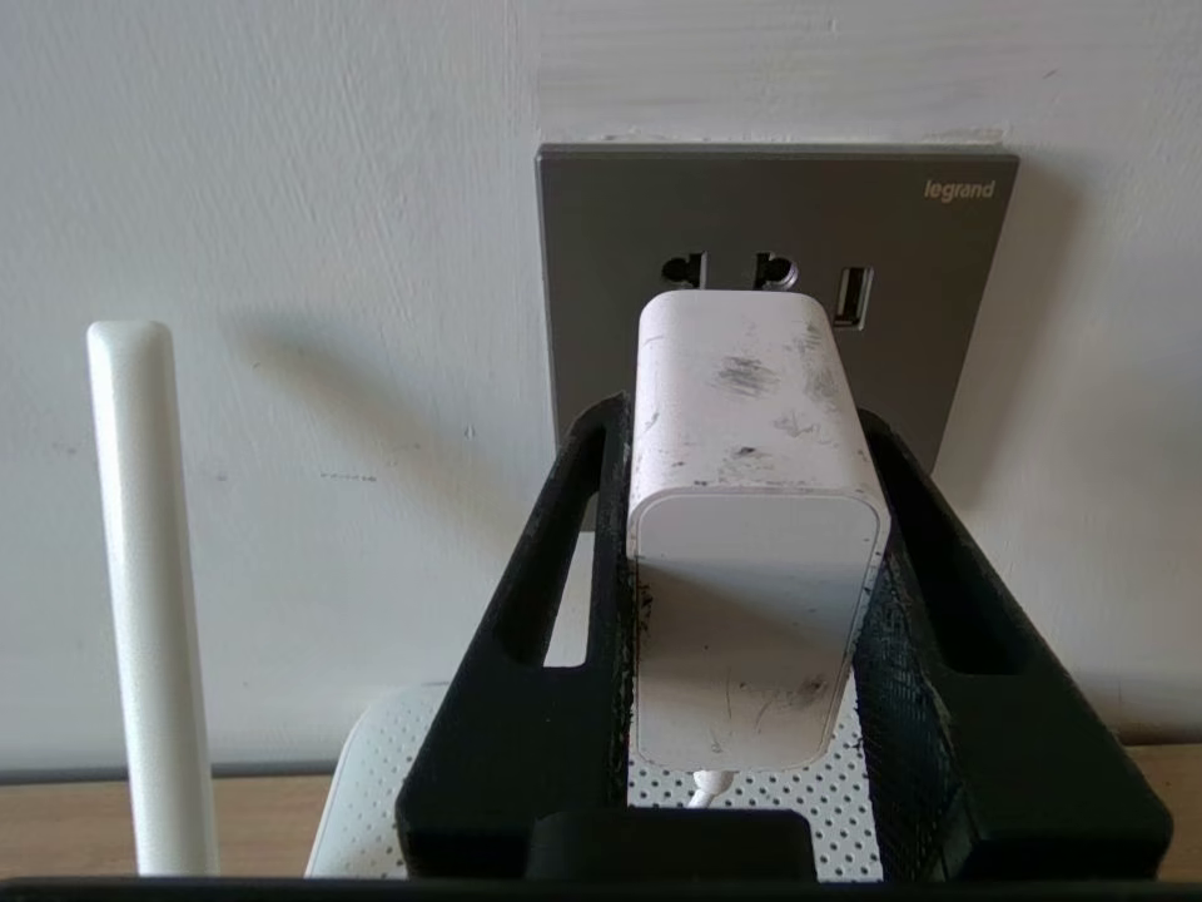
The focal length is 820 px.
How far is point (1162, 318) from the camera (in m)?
0.173
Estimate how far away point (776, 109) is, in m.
0.143
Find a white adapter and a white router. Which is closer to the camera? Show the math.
White adapter: at (755, 501), depth: about 9.2 cm
White router: at (380, 778), depth: about 20.8 cm
Depths: 9.2 < 20.8
Answer: white adapter
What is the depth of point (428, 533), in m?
0.199
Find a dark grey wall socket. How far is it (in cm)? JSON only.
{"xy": [774, 238], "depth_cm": 14.9}
